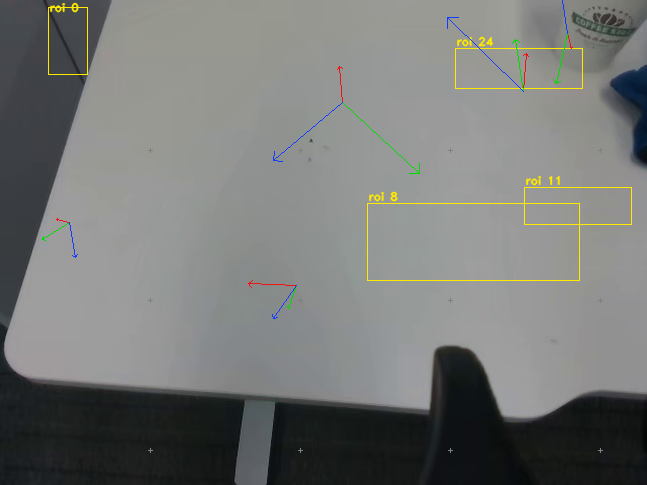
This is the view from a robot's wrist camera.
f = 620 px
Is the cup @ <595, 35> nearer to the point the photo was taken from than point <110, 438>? yes
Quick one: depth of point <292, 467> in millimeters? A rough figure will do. Looks like 1222 millimeters.
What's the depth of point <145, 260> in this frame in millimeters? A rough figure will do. Looks like 513 millimeters.
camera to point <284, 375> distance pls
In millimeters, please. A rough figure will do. It's roughly 473 millimeters from the lens.
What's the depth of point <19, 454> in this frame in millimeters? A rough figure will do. 1231 millimeters or so.
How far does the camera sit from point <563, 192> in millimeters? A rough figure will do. It's roughly 541 millimeters from the lens.
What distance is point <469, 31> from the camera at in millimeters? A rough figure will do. Looks like 619 millimeters.
